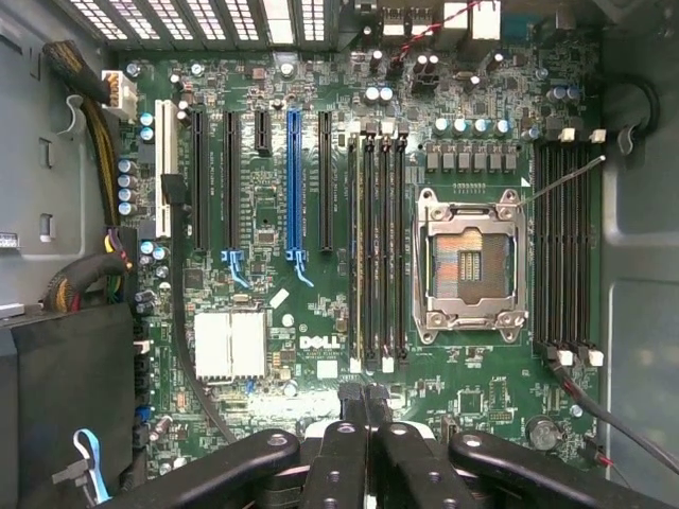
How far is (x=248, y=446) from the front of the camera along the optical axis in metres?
0.096

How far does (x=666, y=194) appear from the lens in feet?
0.766

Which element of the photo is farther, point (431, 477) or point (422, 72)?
point (422, 72)

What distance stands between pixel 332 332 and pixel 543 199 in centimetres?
16.6

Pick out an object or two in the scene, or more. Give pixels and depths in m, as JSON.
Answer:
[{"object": "green motherboard", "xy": [308, 317], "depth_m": 0.276}]

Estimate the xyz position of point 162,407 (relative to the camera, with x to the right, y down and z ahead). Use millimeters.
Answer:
(-116, 98, 275)

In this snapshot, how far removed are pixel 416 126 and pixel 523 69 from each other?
3.28 inches

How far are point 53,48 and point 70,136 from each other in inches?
1.82

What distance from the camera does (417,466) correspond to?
0.088 metres

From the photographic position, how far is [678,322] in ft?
0.734

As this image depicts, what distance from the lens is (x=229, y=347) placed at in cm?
26.6

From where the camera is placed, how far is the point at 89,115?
0.241 m

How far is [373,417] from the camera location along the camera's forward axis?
4.93 inches

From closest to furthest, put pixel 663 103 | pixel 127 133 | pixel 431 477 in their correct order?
pixel 431 477 < pixel 663 103 < pixel 127 133

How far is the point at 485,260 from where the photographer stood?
27.6 cm

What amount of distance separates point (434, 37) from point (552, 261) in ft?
0.541

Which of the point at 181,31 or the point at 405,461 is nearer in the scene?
the point at 405,461

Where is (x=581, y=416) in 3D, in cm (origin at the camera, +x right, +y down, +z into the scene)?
(16.8, 10.8, 28.4)
